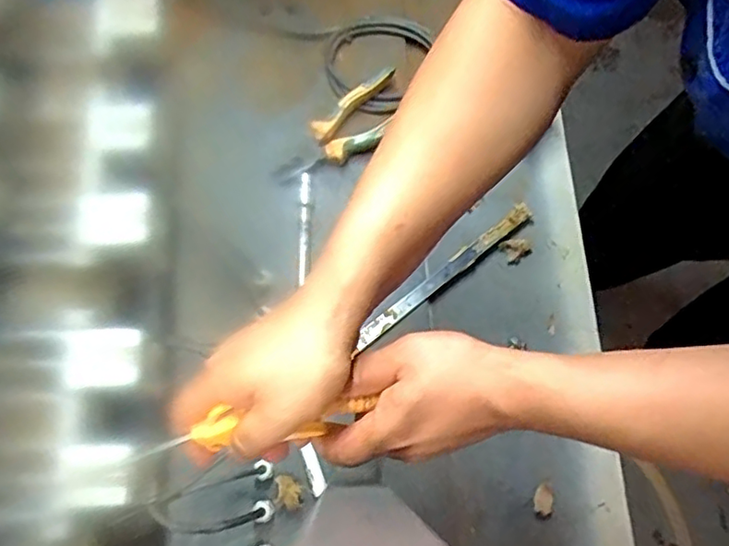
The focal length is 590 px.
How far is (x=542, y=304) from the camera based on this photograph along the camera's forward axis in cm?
68.6

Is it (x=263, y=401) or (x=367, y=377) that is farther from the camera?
(x=367, y=377)

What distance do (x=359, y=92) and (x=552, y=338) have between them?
1.200 feet

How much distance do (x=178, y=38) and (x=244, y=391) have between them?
0.467 meters

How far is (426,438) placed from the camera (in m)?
0.370

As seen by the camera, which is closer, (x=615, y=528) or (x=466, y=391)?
(x=466, y=391)

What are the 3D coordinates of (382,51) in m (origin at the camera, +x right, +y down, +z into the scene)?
(0.023, -0.289, 0.770)

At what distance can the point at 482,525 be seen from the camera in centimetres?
60.2

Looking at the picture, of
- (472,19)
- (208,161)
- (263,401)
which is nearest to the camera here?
(263,401)

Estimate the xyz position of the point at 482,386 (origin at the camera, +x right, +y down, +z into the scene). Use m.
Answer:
(0.072, 0.070, 0.362)

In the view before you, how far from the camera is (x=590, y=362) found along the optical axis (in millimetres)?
364

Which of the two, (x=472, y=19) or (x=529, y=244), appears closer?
(x=472, y=19)

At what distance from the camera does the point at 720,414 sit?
1.010 ft

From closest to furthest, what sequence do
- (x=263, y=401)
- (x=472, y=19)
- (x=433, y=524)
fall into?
(x=263, y=401) → (x=472, y=19) → (x=433, y=524)

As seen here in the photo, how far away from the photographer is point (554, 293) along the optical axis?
689mm

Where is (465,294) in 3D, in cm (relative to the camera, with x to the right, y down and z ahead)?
(11.6, 2.5, 67.7)

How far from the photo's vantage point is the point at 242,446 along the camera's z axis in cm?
36.6

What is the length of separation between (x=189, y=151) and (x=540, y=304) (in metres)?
0.431

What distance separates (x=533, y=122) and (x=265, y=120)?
1.290 ft

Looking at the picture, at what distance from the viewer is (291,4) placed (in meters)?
0.770

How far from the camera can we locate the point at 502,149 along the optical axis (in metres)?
0.385

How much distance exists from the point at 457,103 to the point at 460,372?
0.552 ft

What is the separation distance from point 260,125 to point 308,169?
0.076 meters
